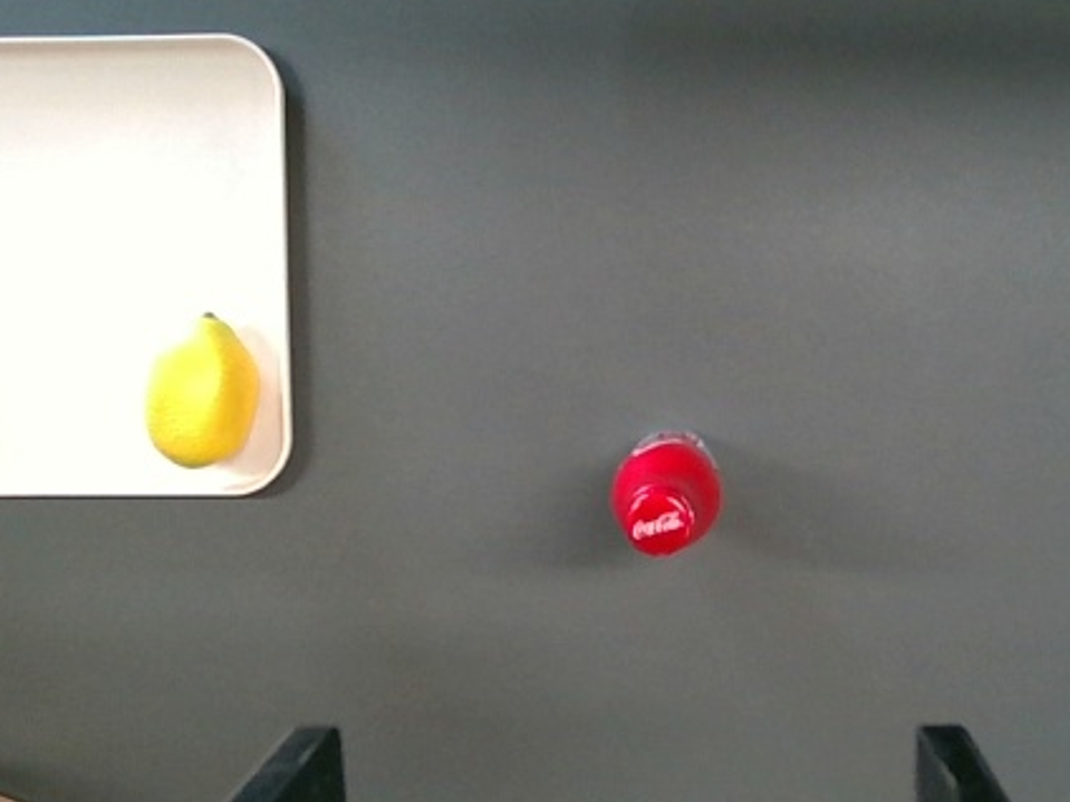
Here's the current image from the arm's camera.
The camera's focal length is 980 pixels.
**Question:** How wide do my fingers need to spread to hold the lemon? Reply in plain English.
**Answer:** My estimate is 6.8 centimeters.

**Question:** I want to know how far the lemon is from the camera. Reply in plain English.
**Answer:** It's roughly 52.5 centimeters from the lens.

